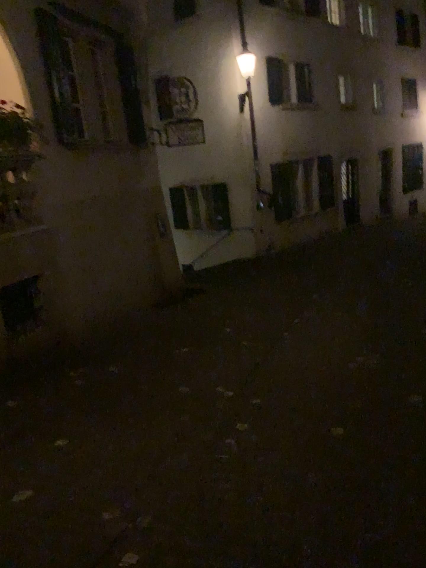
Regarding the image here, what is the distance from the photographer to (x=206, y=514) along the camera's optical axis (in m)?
2.51

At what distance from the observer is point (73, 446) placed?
3387mm

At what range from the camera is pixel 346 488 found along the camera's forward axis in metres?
2.62

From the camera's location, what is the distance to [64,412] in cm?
396

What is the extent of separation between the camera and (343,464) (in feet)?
9.46

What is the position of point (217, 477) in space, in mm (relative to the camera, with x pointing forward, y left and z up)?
(2881, -33, -1213)

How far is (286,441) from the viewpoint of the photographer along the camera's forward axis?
3.25 m

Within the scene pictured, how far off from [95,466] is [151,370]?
72.6 inches

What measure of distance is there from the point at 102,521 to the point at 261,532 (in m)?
0.86

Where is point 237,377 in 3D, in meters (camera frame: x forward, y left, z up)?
(4.62, -0.25, -0.97)

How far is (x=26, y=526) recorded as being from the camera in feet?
8.26

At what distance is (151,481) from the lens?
2895 millimetres

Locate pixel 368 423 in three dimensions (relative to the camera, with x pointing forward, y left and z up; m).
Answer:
(3.39, -1.12, -1.05)

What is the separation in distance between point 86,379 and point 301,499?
2776 millimetres

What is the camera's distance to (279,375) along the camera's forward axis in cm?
459
